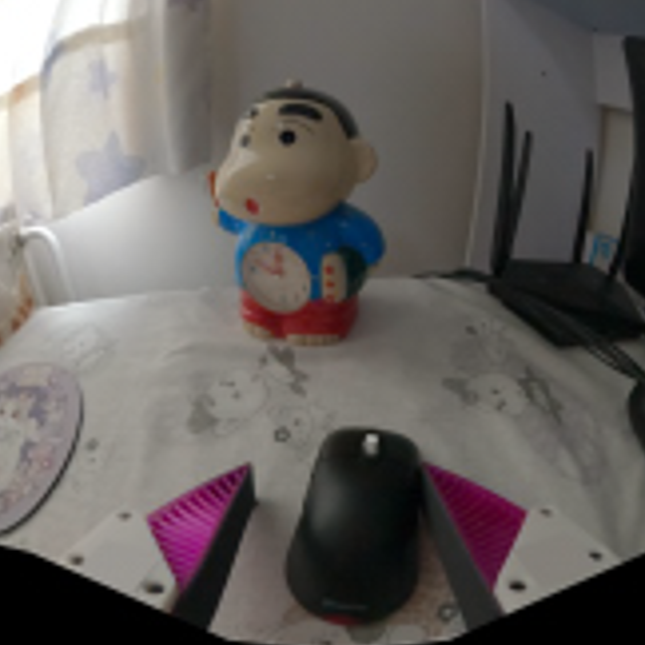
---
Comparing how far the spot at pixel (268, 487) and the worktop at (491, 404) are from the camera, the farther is the worktop at (491, 404).
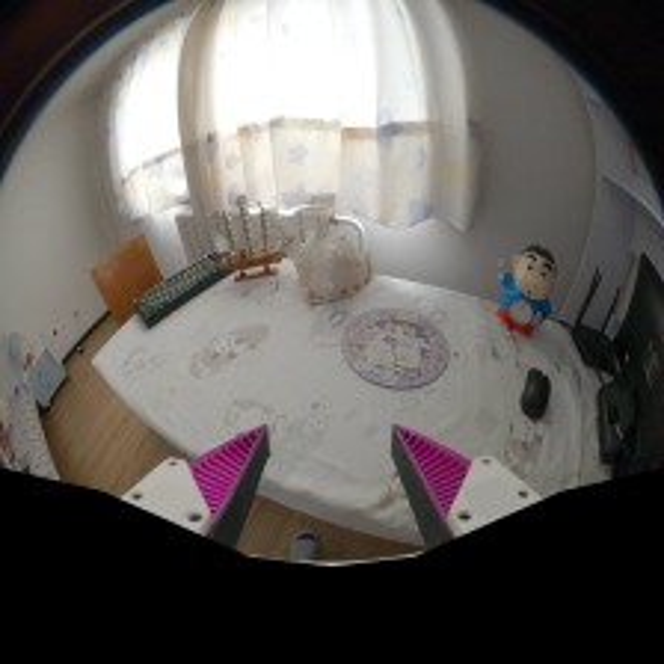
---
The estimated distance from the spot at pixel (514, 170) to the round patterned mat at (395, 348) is 28 in.
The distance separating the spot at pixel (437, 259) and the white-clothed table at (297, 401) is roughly 29 in.
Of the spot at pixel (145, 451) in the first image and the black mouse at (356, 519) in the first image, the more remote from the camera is the spot at pixel (145, 451) in the first image.
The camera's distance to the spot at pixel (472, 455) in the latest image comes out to 13 in.
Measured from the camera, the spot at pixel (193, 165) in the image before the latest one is 18 in away.
